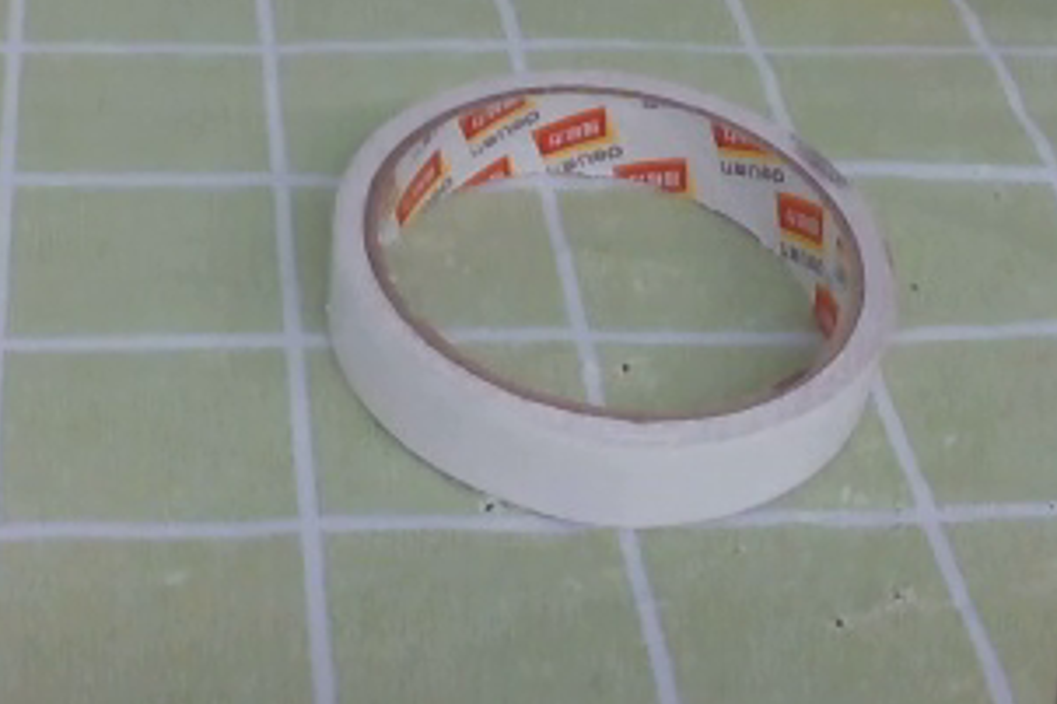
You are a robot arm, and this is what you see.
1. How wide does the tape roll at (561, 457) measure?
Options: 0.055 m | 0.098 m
0.098 m
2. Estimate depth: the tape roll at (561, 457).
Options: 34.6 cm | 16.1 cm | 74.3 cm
34.6 cm
